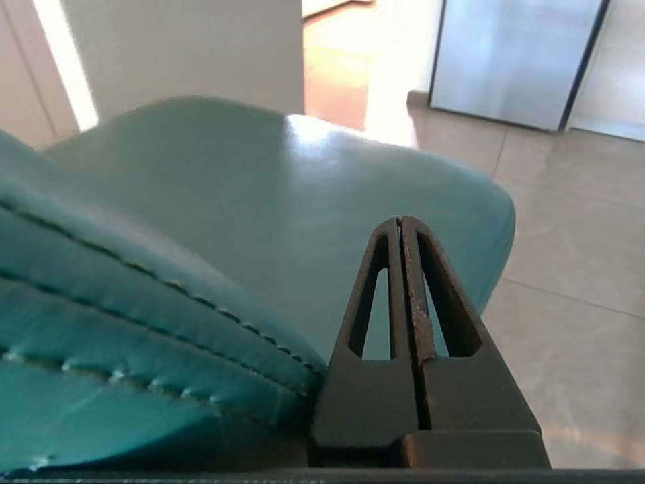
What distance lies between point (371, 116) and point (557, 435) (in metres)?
1.598

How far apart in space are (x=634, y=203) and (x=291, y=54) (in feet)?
4.412

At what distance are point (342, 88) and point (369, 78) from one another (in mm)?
243

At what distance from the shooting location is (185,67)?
72.7 cm

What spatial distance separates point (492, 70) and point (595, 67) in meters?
0.439

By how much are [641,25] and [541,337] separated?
1.464 meters

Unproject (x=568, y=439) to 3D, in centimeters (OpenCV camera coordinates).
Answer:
(48.9, 39.3, 80.2)

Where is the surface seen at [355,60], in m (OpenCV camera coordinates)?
(0.213, -1.143, 2.712)

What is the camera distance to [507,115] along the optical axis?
1.954 meters

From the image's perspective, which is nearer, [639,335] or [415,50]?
[639,335]

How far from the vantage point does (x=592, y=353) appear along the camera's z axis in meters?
0.963

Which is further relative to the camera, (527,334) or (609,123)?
(609,123)

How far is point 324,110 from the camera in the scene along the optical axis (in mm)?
2091

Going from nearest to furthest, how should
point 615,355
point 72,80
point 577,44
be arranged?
point 72,80, point 615,355, point 577,44

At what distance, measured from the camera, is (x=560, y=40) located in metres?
1.687

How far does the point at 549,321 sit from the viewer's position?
1044mm

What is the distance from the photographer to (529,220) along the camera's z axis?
1.395 meters

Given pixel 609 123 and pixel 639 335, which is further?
pixel 609 123

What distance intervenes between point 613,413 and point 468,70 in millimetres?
1581

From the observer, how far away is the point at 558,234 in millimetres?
1334

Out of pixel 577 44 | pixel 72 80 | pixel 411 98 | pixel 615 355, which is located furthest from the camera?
pixel 411 98

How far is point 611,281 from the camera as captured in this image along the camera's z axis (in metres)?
1.157

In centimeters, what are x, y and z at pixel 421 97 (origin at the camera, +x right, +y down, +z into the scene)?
(53.3, -77.3, 225.9)
